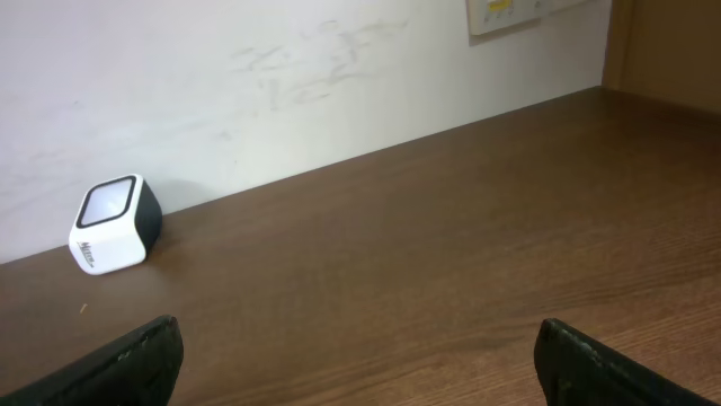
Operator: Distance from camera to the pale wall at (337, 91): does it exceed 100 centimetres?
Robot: no
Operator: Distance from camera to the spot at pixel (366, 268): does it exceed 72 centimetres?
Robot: no
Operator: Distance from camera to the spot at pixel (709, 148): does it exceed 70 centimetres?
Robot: no
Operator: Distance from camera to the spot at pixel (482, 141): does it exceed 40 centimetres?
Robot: yes
